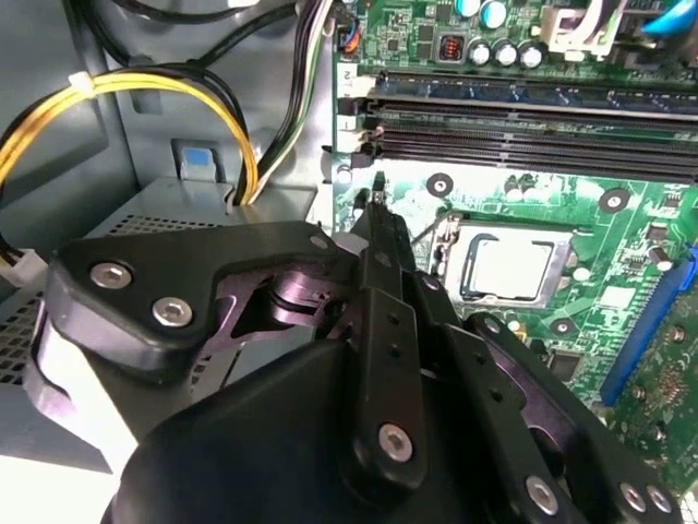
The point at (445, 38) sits 157 mm from the camera.
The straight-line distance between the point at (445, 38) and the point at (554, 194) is 83 mm.
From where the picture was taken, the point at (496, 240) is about 202 mm away.
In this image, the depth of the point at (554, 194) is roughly 190 mm.
